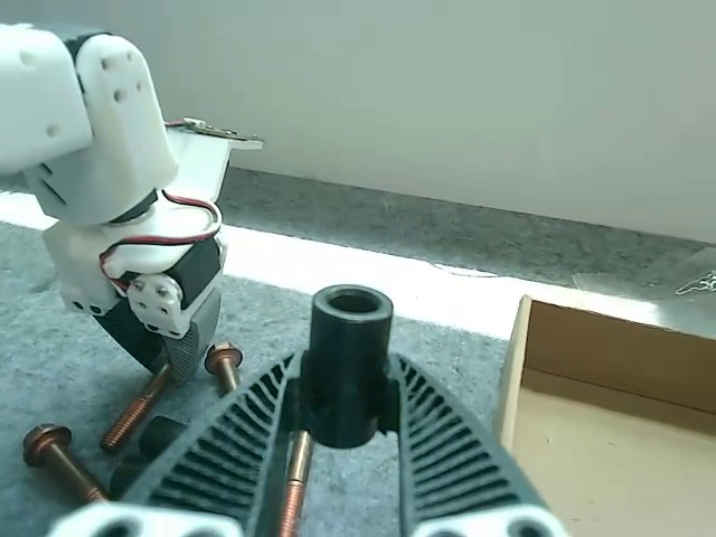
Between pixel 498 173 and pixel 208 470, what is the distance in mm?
409

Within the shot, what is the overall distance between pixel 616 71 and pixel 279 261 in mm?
292

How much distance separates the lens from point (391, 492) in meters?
0.23

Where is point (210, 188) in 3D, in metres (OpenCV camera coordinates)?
(-0.077, -0.039, 0.243)

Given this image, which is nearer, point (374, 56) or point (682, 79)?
point (682, 79)

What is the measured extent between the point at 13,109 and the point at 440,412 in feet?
0.48

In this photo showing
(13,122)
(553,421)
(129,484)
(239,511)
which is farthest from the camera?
(553,421)

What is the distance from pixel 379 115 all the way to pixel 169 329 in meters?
0.30

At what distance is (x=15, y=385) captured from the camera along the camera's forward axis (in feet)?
0.89

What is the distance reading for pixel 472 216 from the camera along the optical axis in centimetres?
45.3

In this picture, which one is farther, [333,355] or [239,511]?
[333,355]

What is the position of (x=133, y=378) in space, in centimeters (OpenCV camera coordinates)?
(-13.0, 6.0, 27.9)

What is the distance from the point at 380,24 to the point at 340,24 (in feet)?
0.11

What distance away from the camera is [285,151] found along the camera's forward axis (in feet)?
1.63

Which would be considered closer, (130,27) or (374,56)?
(374,56)

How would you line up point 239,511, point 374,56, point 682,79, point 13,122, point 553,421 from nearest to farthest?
1. point 239,511
2. point 13,122
3. point 553,421
4. point 682,79
5. point 374,56

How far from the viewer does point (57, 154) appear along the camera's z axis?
167mm

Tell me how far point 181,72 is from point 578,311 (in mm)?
420

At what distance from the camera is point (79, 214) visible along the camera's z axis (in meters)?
0.20

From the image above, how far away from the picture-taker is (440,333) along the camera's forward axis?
0.32 m

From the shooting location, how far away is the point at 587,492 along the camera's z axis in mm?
232

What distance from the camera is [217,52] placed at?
0.46 m

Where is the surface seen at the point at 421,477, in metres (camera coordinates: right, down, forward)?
(0.009, 0.035, 0.086)
